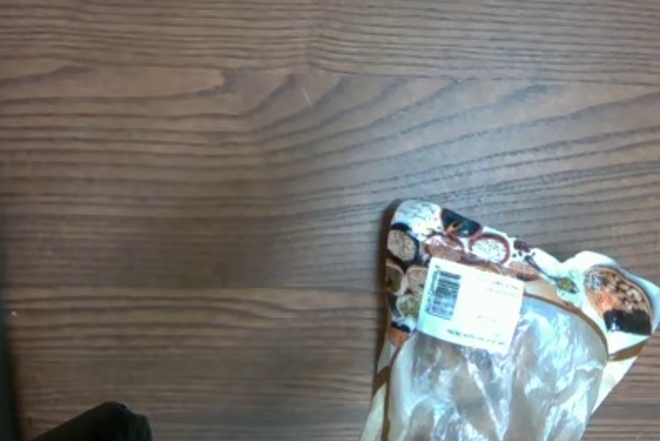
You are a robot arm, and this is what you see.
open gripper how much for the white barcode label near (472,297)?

roughly 0.048 meters

